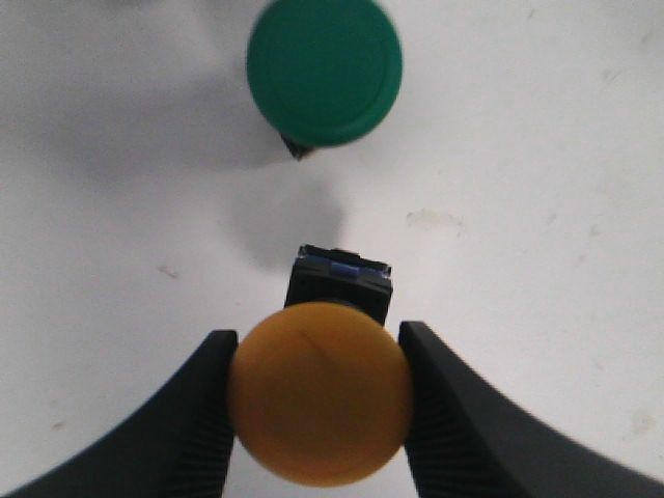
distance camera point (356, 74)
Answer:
Its depth is about 12.5 centimeters.
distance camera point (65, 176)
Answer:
Its depth is about 20.1 centimeters.
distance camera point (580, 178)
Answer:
Its depth is about 21.4 centimeters.
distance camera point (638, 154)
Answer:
Its depth is about 21.3 centimeters.
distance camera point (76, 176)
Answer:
Its depth is about 20.1 centimeters.
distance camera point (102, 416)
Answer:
Its depth is about 21.3 centimeters.
